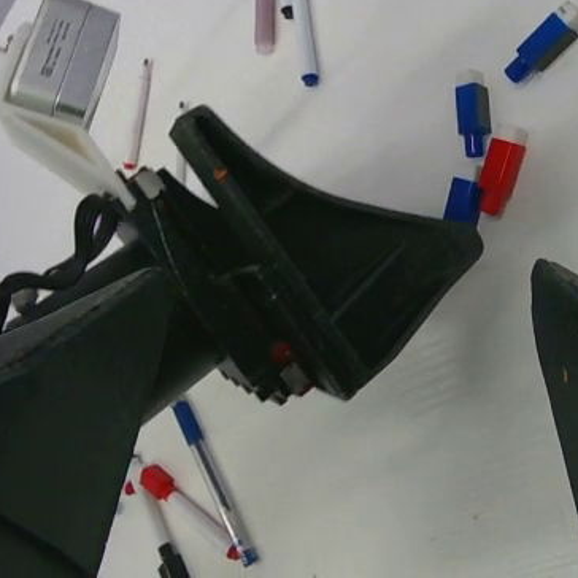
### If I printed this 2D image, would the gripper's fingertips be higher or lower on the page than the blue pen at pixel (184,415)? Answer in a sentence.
The gripper's fingertips are higher in the 2D image.

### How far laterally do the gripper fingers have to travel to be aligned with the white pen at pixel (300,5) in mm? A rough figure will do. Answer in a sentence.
The left/right displacement of the white pen at pixel (300,5) relative to the tool tip is 35 mm left.

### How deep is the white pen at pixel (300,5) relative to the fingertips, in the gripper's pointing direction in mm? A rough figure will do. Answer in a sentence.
The along-axis distance from the fingertips to the white pen at pixel (300,5) works out to 252 mm.

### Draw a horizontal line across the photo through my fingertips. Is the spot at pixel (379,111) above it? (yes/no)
Yes.

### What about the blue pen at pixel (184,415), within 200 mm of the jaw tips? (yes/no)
no

